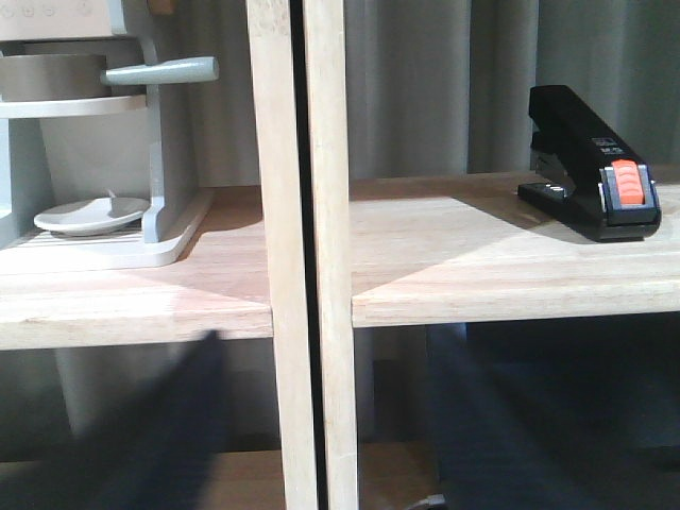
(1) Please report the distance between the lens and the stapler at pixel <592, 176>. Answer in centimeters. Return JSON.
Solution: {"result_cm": 33.8}
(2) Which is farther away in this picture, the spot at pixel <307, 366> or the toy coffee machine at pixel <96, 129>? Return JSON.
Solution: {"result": "toy coffee machine at pixel <96, 129>"}
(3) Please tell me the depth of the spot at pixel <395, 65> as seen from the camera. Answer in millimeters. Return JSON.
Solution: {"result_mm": 630}
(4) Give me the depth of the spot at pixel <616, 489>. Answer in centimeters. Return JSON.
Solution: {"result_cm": 6.5}
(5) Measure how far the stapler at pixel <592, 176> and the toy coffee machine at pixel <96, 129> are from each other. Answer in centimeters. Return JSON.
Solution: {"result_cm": 37.0}
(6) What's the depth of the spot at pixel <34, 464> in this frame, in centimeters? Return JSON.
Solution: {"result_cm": 7.0}
